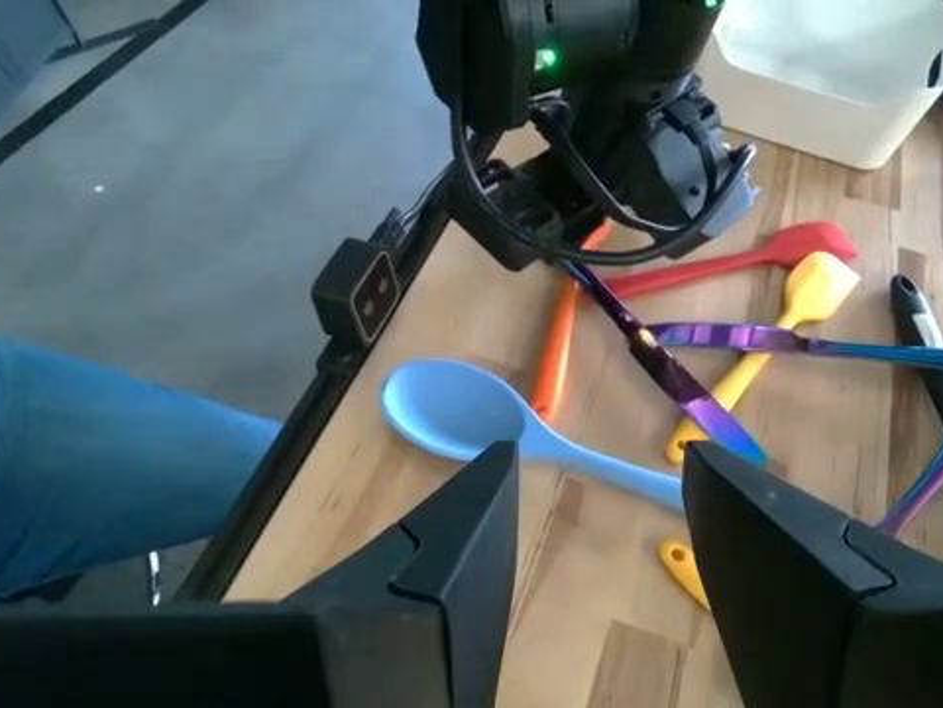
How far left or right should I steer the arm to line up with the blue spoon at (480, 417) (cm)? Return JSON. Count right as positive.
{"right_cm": -5.0}
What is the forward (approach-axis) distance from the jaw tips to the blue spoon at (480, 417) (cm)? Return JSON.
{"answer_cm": 22.5}
